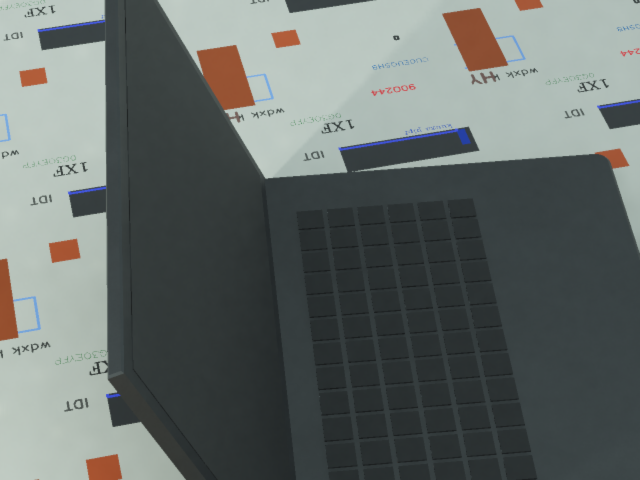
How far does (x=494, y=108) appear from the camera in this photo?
47.36 inches

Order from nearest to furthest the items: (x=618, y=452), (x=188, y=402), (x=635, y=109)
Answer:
(x=188, y=402) < (x=618, y=452) < (x=635, y=109)

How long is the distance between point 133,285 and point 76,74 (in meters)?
0.455

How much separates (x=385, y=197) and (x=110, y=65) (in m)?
0.261

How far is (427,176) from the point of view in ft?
3.726

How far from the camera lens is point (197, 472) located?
2.657 feet

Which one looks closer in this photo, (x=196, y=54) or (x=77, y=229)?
(x=77, y=229)

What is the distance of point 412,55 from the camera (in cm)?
124.7

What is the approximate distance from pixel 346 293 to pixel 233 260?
0.314 ft

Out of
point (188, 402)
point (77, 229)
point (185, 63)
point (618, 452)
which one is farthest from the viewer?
point (77, 229)

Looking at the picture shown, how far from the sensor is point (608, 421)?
98.5 centimetres

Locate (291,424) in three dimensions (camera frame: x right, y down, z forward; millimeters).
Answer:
(-16, 102, 987)

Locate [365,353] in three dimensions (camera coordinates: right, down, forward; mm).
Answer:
(26, 65, 1024)

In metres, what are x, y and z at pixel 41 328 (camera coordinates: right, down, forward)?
(-0.166, 0.053, 1.061)

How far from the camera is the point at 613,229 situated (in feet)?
3.599

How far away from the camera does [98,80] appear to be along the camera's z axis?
1233 mm

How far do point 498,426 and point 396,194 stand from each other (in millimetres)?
200

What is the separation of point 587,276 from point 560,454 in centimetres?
14.0

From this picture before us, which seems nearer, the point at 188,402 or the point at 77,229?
the point at 188,402

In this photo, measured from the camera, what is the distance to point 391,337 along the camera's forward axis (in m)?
1.034

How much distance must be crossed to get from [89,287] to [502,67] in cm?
34.0

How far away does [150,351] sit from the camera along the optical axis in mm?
802

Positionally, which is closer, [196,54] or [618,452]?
[618,452]
